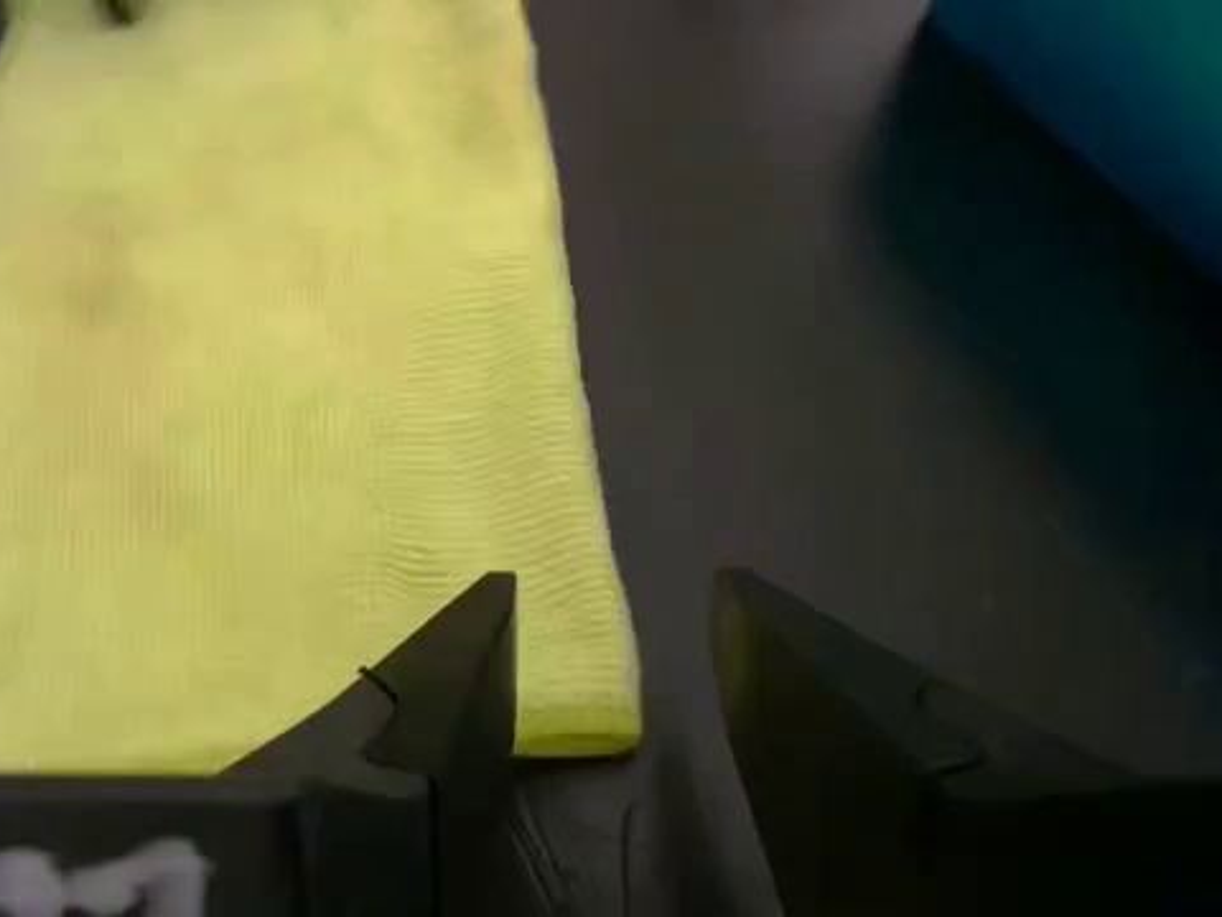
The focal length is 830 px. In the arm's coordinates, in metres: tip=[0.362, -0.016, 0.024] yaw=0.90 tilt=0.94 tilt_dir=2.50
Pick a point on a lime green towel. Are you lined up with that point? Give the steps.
Lime green towel: pixel (192, 421)
Where the gripper would land if lowered vertically: (606, 664)
Error right in the picture: about -0.076 m
Error up in the picture: about 0.047 m
Picture right, in the arm's axes = (cos(yaw), sin(yaw)) = (cos(0.90), sin(0.90)) = (0.622, 0.783)
Picture up, in the arm's axes = (-sin(yaw), cos(yaw)) = (-0.783, 0.622)
Move = error right * picture right + error up * picture up = -0.076 * (0.622, 0.783) + 0.047 * (-0.783, 0.622) = (-0.084, -0.030) m
Target = tip + move = (0.362, -0.016) + (-0.084, -0.030) = (0.278, -0.046) m
Length of the move = sqrt((-0.084)^2 + (-0.030)^2) = 0.089 m
Lined up (within 0.02 m)? 0.089 >= 0.02, so no
